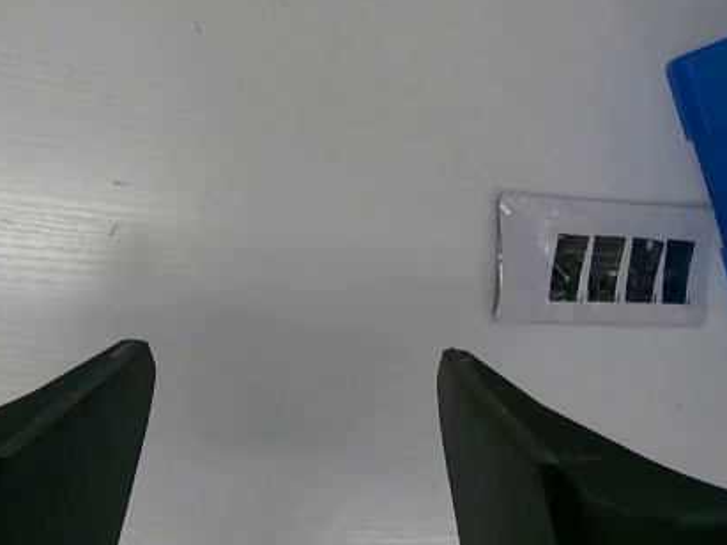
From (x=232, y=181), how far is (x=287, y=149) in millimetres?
37

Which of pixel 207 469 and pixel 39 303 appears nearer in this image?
pixel 39 303

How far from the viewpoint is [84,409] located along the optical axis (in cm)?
10.7

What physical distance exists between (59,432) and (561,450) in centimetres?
6.9

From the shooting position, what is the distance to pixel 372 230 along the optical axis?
41.6 cm

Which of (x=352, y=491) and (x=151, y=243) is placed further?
(x=352, y=491)

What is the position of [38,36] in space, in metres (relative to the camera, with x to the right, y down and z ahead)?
(-0.171, -0.124, 0.353)

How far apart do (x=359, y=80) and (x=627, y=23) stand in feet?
0.64

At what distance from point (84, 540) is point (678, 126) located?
0.48m

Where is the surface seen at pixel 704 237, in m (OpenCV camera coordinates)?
(0.237, -0.024, 0.497)

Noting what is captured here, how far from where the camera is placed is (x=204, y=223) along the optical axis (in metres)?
0.38

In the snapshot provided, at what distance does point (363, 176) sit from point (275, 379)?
13.0 centimetres

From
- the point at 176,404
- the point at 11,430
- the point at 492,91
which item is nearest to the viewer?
the point at 11,430

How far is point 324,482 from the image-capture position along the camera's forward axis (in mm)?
410

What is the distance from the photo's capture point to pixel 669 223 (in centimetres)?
48.7

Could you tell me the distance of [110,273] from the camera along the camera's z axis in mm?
367

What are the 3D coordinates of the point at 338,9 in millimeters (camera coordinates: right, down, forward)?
(-15, -153, 407)

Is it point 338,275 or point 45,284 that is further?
point 338,275

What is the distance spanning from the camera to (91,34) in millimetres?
362

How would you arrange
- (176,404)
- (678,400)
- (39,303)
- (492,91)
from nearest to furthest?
(39,303), (176,404), (492,91), (678,400)

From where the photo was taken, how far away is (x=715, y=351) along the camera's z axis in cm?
50.3

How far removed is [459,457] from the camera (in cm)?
12.8

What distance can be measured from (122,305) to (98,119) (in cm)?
10.1
